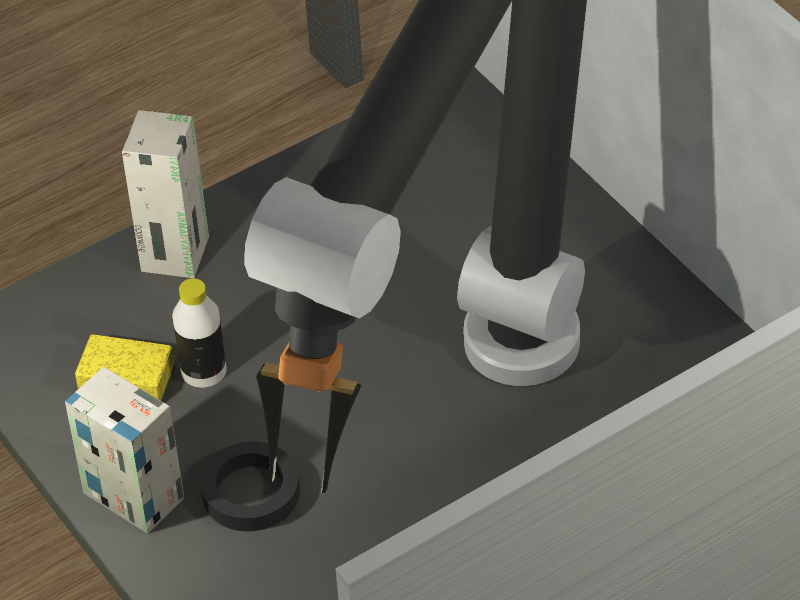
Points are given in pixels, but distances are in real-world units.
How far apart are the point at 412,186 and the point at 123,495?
61.1 centimetres

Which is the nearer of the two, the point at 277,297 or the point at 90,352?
the point at 277,297

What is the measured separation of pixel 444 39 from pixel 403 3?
230.5 centimetres

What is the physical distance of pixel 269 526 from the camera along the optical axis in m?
3.058

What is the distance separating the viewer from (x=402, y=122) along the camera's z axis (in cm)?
262.0

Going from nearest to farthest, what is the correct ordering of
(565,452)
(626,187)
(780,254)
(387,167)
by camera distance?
(565,452)
(387,167)
(780,254)
(626,187)

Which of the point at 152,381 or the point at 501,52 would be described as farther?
the point at 501,52

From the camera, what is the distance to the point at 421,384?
10.475 feet

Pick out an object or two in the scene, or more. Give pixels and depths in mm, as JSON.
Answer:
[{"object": "bottle", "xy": [198, 336], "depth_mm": 3138}]

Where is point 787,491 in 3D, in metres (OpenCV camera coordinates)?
(0.370, 0.183, 2.619)

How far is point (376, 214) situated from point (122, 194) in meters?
2.118

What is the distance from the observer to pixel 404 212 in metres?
3.384

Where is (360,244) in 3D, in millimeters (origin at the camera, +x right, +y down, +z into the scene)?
(-37, -52, 2544)

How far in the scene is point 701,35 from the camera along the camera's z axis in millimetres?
3022

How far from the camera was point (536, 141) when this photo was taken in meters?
2.984

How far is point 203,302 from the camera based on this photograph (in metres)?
3.124

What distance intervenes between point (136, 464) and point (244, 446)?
17.6 cm

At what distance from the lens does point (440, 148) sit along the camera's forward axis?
136.13 inches
